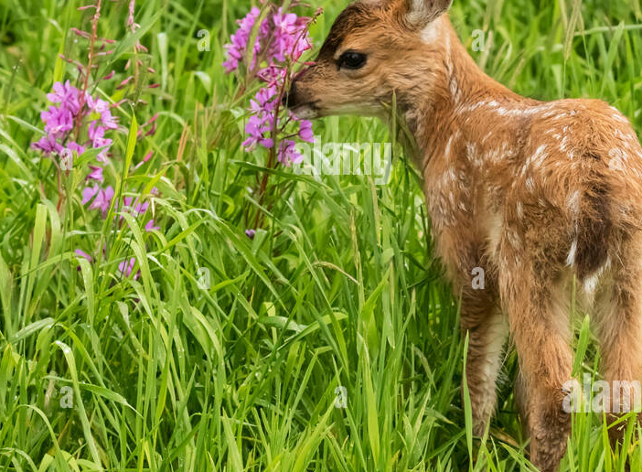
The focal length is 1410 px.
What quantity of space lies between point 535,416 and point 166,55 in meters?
2.85

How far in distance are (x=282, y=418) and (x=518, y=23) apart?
9.99ft

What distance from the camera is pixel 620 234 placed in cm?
402

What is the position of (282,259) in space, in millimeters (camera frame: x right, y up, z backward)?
(-134, -80, -4877)

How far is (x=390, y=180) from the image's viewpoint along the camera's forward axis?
514 centimetres

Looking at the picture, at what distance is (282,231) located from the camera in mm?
4965

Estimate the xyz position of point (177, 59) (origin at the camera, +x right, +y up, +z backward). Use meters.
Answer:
(-0.62, 0.77, -6.12)

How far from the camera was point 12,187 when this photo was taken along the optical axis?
17.4 ft

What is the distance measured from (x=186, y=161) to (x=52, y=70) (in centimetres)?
118

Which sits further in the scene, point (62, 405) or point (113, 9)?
point (113, 9)

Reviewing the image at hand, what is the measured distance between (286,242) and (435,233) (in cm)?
67

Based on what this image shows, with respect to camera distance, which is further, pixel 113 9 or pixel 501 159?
pixel 113 9

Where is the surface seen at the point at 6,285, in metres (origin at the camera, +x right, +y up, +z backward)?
(-0.99, -0.16, -4.47)

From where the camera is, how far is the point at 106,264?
4.46 m

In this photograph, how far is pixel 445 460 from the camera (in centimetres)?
438

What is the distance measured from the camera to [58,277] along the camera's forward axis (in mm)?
4709

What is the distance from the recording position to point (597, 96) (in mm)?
5780

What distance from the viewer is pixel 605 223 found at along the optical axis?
13.1 feet

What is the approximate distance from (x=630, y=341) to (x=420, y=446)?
2.30ft

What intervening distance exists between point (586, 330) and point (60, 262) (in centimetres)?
178

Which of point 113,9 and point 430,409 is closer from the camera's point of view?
point 430,409
